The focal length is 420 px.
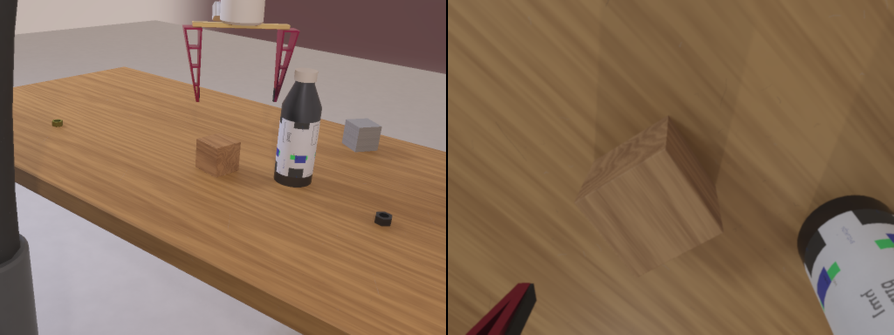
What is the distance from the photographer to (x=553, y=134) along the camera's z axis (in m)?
0.210

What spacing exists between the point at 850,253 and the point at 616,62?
134mm

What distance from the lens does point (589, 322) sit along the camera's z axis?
10.17 inches

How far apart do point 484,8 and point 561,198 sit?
9.7 centimetres

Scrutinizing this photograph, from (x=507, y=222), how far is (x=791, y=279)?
0.531 feet

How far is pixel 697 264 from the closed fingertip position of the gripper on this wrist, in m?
0.119

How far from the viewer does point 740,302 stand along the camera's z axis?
250 millimetres

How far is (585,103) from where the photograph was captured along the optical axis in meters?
0.203

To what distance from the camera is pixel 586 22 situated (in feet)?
0.619

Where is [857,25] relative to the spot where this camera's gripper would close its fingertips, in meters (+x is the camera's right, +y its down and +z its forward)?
(0.068, -0.098, 0.065)

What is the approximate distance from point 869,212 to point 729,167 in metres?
0.070

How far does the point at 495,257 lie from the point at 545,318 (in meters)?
0.049

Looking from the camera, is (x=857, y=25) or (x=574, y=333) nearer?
(x=857, y=25)

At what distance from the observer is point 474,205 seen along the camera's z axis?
227 millimetres

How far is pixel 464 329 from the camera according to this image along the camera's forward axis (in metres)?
0.262

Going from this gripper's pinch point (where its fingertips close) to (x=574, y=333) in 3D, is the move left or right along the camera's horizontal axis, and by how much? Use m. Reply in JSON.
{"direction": "left", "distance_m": 0.073}

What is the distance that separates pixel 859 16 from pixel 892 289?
0.376 ft

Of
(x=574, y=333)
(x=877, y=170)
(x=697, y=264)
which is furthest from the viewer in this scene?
(x=574, y=333)

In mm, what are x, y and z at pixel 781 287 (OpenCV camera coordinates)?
(64, 69, 245)

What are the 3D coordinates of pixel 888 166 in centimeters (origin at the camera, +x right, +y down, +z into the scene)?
(10.9, -0.1, 21.4)

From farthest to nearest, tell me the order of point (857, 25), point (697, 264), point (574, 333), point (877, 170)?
point (574, 333) → point (697, 264) → point (877, 170) → point (857, 25)

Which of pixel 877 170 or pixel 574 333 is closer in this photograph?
pixel 877 170

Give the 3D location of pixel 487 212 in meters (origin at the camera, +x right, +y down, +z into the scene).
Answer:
(-0.098, 0.024, 0.228)

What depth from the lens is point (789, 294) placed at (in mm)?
247

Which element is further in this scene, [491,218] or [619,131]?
[491,218]

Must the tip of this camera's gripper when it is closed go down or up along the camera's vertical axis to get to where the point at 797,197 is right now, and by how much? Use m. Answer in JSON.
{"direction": "up", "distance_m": 0.020}

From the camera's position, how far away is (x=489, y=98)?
0.203 meters
